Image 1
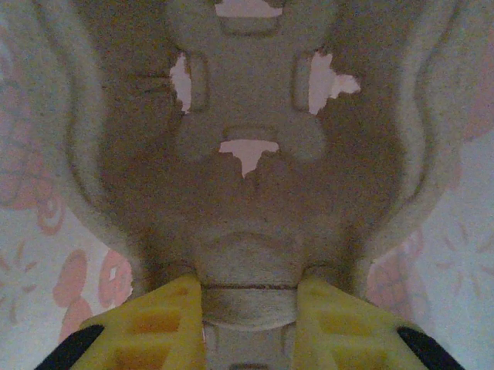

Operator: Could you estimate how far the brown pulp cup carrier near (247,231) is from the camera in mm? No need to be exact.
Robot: 82 millimetres
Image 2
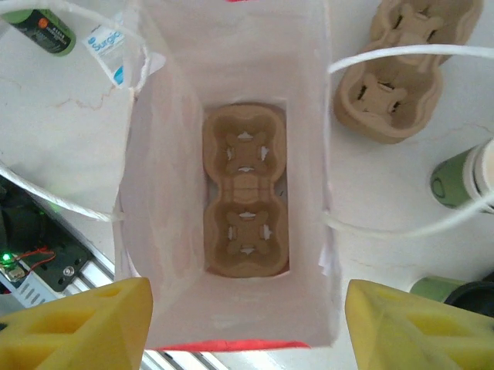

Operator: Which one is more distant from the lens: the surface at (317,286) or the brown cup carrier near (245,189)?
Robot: The brown cup carrier near (245,189)
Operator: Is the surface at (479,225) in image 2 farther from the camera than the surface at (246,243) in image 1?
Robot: Yes
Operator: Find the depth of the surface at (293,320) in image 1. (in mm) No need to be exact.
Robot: 82 millimetres
